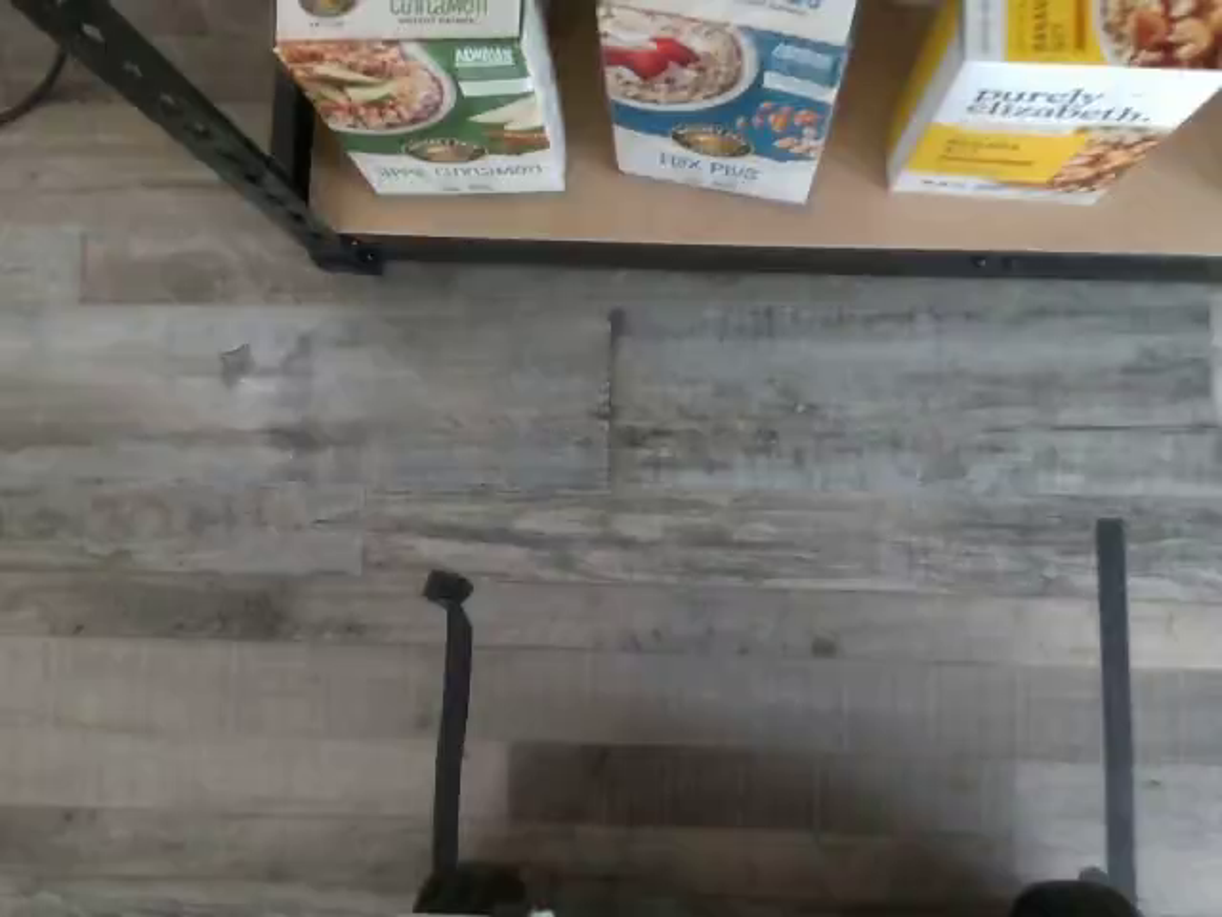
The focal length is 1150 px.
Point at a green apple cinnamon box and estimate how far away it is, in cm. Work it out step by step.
Position in the image: (434, 90)
Edge pixels: (308, 97), (556, 97)
Size in pixels = 556 - 308 = 248 px
Physical size ≈ 13.8 cm
Distance = focal length × physical size / size in pixels = 1150 × 13.8 / 248 = 64.0 cm
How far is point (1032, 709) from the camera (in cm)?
79.8
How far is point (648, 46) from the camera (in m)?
0.595
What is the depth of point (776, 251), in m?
0.774
